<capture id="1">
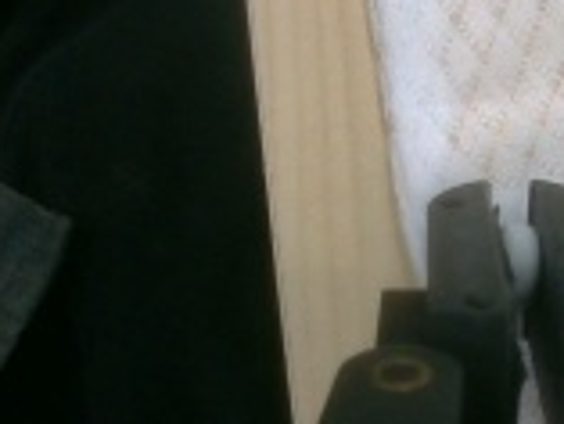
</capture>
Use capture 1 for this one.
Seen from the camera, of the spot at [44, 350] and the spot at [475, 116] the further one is the spot at [44, 350].
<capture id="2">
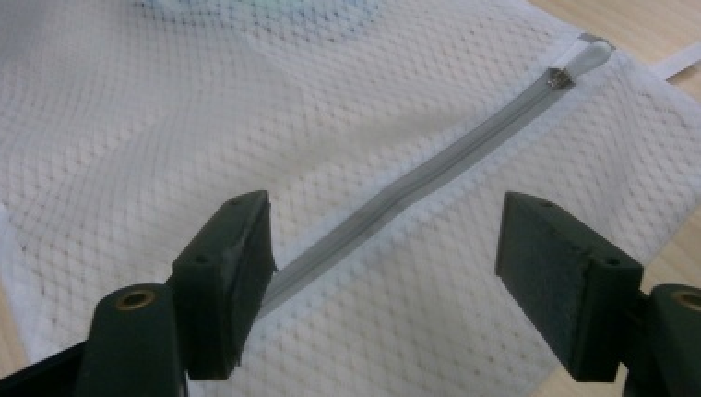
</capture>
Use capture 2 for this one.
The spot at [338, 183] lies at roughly 6.8 inches from the camera.
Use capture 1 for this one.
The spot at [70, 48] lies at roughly 7.9 inches from the camera.
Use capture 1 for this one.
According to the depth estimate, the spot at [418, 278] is 4.6 inches from the camera.
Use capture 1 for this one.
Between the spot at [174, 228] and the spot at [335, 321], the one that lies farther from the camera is the spot at [174, 228].
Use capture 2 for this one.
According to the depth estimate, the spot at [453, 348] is 5.6 inches from the camera.
